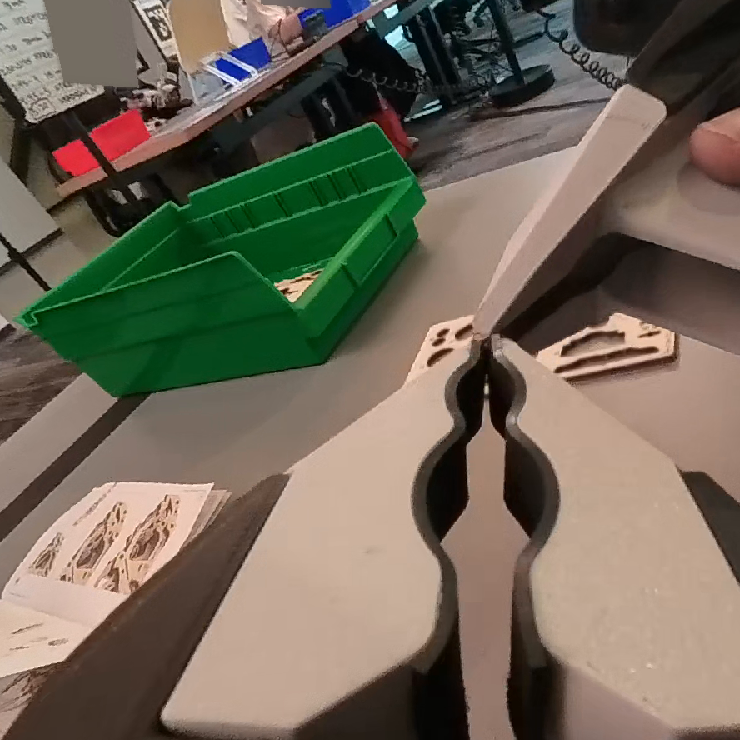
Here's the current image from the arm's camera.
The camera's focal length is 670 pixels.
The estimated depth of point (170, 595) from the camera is 8.1 centimeters.
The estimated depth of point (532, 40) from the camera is 442.7 centimeters.
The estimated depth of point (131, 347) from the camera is 59.4 centimeters.
